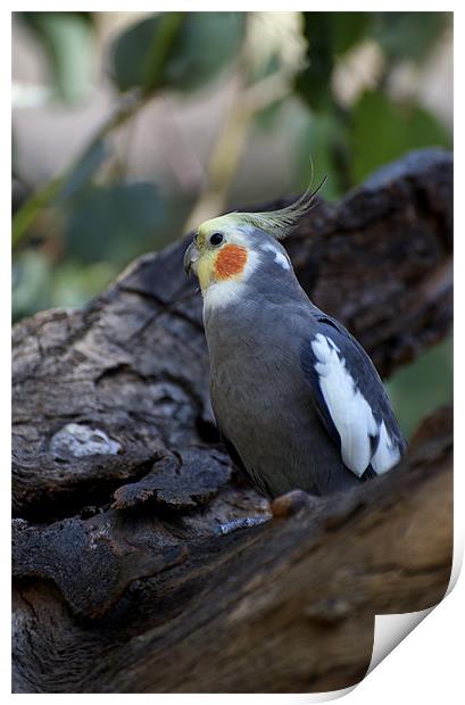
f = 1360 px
Quick check: how far is the cockatiel located at [284, 365] from the spot at [81, 395]?
(A) 38 mm (B) 77 mm (C) 154 mm
(C)
From this vantage point, how far off is the cockatiel?
(A) 655 mm (B) 189 mm (C) 352 mm (D) 1218 mm
(A)
From this vantage point, how far off is the spot at [81, 395]?
(A) 1090 mm (B) 531 mm (C) 371 mm (D) 761 mm
(D)
Guess how far the spot at [172, 59] is from the lens.
(A) 442 mm (B) 918 mm (C) 1906 mm
(B)
what is distance between the spot at [172, 59] and the spot at [232, 260]
(A) 291 mm (B) 495 mm
(A)
Depth of the spot at [232, 260] from the viewer?
(A) 418 mm (B) 673 mm
(B)
Find the distance between the spot at [398, 247] and the camera.
(A) 876 mm (B) 384 mm (C) 1323 mm (D) 580 mm
(A)
